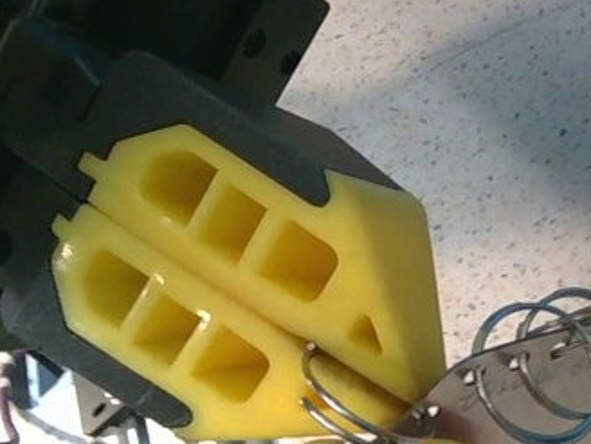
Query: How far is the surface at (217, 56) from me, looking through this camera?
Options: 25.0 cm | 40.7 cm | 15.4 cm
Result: 15.4 cm
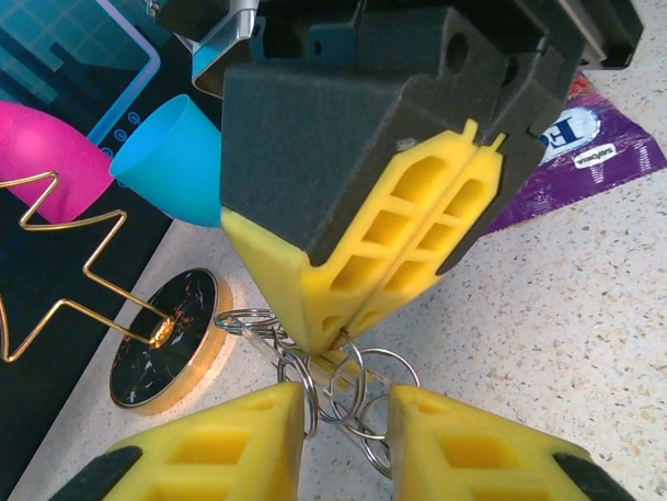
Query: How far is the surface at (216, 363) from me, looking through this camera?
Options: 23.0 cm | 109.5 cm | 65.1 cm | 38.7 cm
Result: 38.7 cm
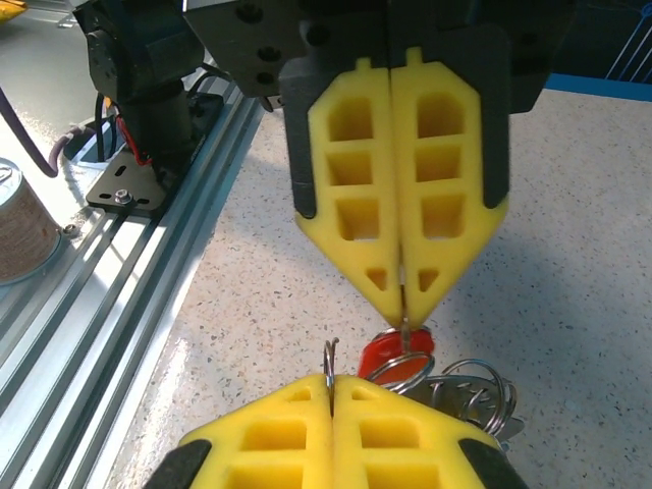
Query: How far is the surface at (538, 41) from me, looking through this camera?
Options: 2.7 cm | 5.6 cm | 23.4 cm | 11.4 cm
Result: 11.4 cm
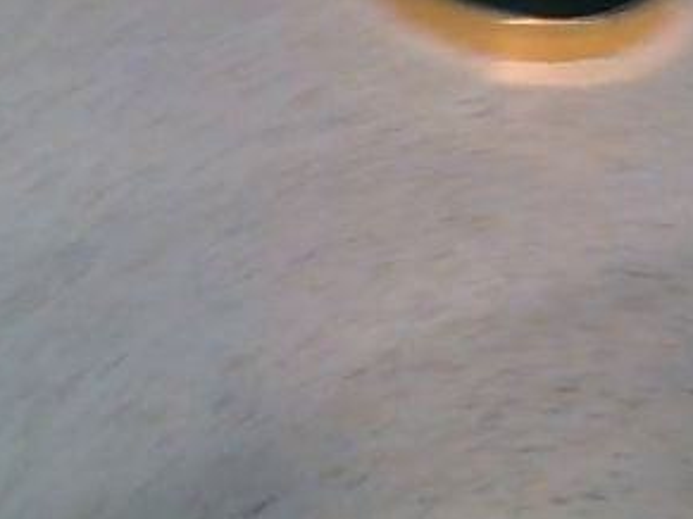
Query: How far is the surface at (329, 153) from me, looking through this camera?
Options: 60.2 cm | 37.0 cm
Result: 37.0 cm
